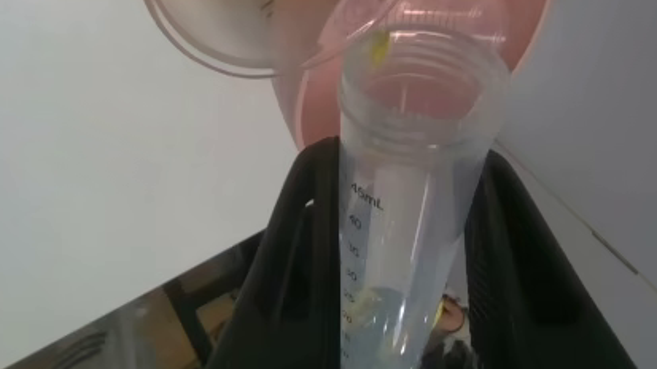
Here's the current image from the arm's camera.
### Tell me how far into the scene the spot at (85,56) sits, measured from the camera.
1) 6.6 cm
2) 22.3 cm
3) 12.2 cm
2

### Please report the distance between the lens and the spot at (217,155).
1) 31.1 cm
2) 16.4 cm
1

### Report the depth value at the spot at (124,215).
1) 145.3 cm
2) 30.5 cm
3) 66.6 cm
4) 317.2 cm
2

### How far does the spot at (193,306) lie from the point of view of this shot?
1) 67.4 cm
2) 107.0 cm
2

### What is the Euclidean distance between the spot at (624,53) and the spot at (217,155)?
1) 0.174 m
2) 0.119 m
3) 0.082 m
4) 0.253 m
4

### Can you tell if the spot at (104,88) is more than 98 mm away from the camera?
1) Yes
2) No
1

